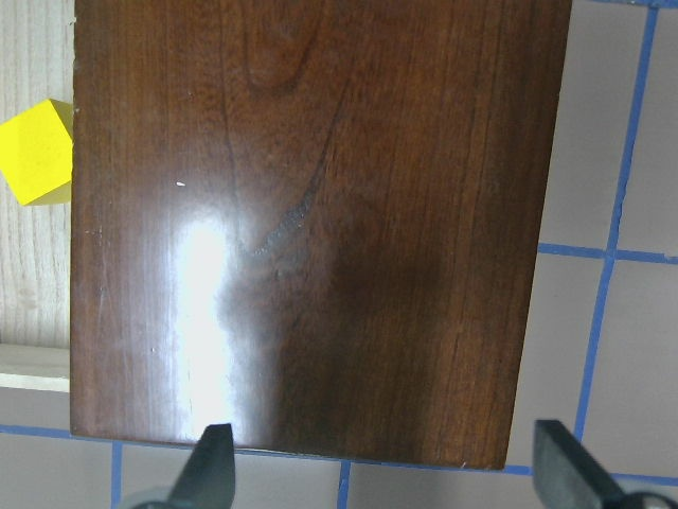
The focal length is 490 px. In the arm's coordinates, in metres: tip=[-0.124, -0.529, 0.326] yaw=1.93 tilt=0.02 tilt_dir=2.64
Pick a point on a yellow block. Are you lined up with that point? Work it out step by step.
Yellow block: pixel (36, 138)
Spot straight below the gripper: (362, 335)
Gap right in the picture ≈ -0.196 m
Gap up in the picture ≈ 0.120 m
Picture right, in the arm's axes = (cos(yaw), sin(yaw)) = (cos(1.93), sin(1.93)) = (-0.352, 0.936)
Picture up, in the arm's axes = (-sin(yaw), cos(yaw)) = (-0.936, -0.352)
Move = gap right × picture right + gap up × picture up = -0.196 × (-0.352, 0.936) + 0.120 × (-0.936, -0.352) = (-0.043, -0.226) m
Goal = tip + move = (-0.124, -0.529) + (-0.043, -0.226) = (-0.167, -0.755) m
Length of the move = √((-0.043)² + (-0.226)²) = 0.230 m
Lined up (within 0.02 m)? 0.230 ≥ 0.02, so no
